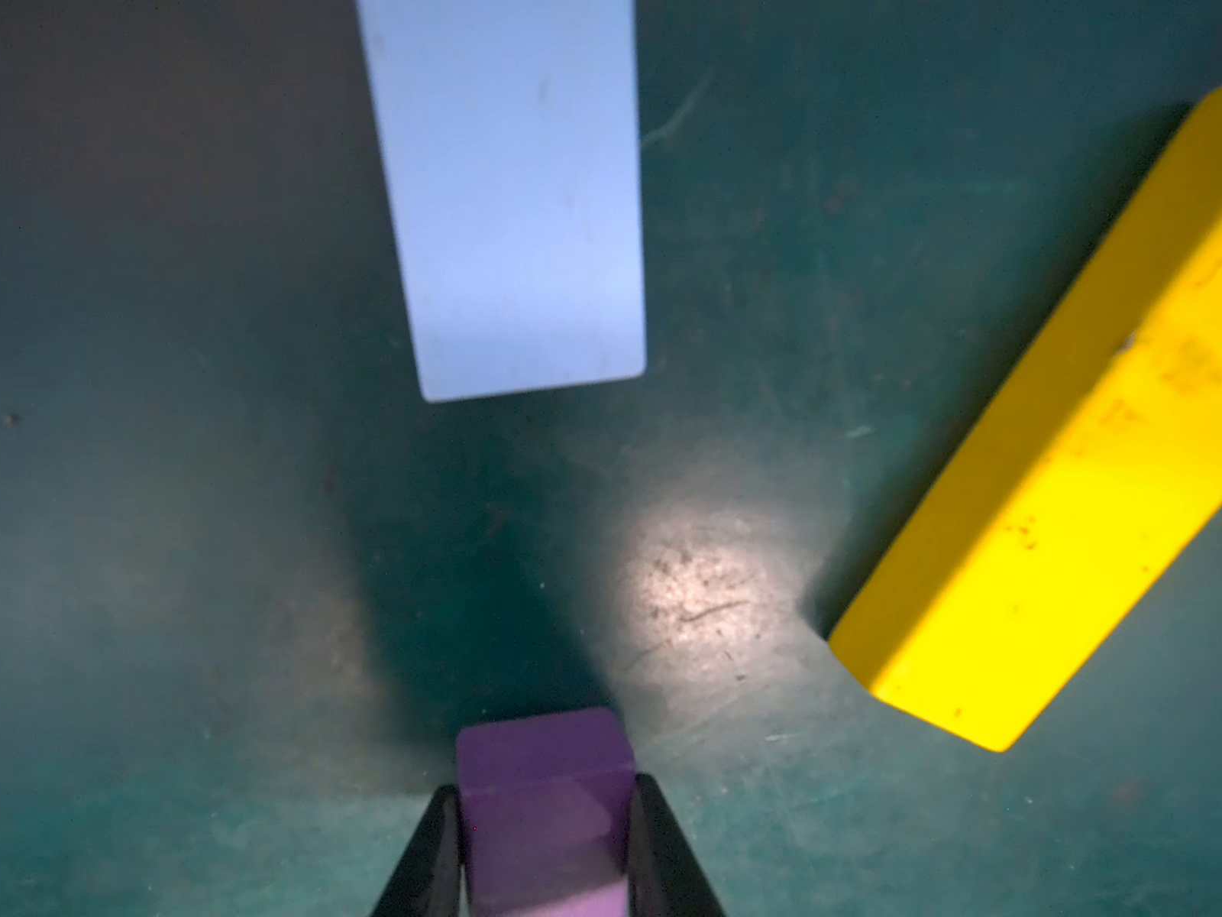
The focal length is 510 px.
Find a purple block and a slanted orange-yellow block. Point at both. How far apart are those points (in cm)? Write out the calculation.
Purple block: at (547, 772), depth ≈ 8.4 cm
Slanted orange-yellow block: at (1133, 418), depth ≈ 7.0 cm
Difference across the image ≈ 9.6 cm
Depth difference = 8.4 − 7.0 = 1.4 cm
Total distance = √(difference across the image² + depth difference²) = √(9.6² + 1.4²) = 9.7 cm
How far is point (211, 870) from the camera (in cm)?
10.7
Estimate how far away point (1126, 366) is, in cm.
6.8
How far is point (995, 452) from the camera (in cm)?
7.8
